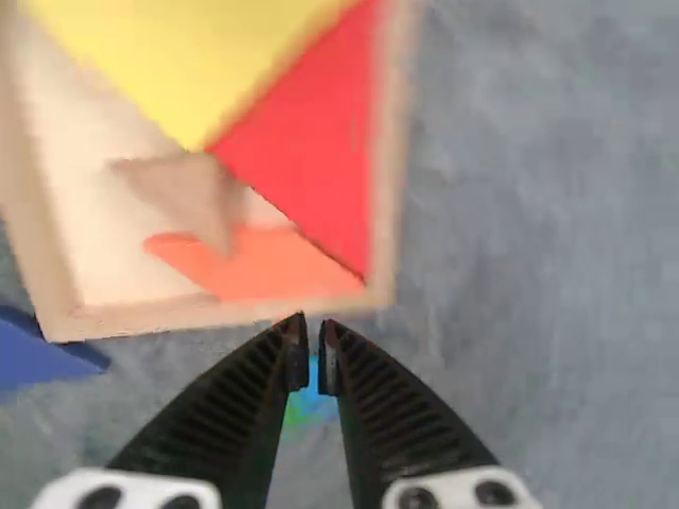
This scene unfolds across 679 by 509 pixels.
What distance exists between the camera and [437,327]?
0.208m

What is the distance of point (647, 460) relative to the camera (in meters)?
0.279

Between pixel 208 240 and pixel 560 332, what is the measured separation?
16.5 cm

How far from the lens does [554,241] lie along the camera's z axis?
0.201 meters

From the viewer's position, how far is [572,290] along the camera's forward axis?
21.4 cm

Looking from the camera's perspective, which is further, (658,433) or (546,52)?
(658,433)

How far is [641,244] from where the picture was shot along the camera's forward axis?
0.211 meters

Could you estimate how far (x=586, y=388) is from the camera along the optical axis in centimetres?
24.3

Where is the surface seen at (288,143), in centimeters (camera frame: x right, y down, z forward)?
(-1.5, -3.4, 15.3)

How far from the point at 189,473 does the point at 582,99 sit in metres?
0.176

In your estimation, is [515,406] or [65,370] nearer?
[65,370]

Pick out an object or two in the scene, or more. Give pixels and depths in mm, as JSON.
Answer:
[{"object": "red triangle", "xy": [319, 148], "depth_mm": 156}]

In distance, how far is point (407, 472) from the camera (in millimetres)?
79

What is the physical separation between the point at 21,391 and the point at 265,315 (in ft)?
0.318

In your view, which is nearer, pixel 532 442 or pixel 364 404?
pixel 364 404

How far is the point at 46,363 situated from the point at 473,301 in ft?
0.546

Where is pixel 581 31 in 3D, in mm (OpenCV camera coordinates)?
(85, -75, 166)

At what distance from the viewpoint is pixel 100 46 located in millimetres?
131
